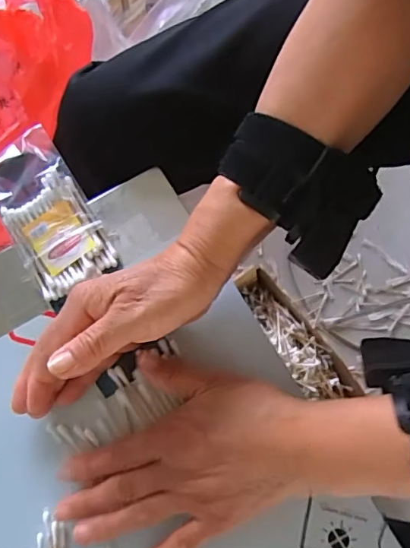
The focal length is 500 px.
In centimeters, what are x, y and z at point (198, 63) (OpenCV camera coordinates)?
(-0.7, -14.8, 35.3)

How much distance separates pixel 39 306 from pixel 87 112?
15.0 cm

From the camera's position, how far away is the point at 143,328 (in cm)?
29.0

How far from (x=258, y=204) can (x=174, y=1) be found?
0.510 meters

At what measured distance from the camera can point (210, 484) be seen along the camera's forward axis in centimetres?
31.7

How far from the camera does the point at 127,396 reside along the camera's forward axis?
35.0cm

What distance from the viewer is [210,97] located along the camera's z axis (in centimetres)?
36.0

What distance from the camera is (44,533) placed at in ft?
1.066

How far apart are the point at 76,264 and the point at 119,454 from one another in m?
0.135

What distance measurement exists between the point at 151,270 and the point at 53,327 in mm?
70

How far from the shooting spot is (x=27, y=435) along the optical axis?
339 mm

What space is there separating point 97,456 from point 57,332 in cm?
9.2

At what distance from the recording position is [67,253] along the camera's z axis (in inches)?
14.10

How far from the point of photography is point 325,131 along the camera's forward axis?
0.291 meters

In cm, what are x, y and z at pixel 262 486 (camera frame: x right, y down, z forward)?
(3.3, 13.1, 31.4)

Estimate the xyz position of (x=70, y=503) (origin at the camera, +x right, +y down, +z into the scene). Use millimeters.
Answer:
(-90, 151, 321)

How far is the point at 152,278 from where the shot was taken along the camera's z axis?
0.297 metres
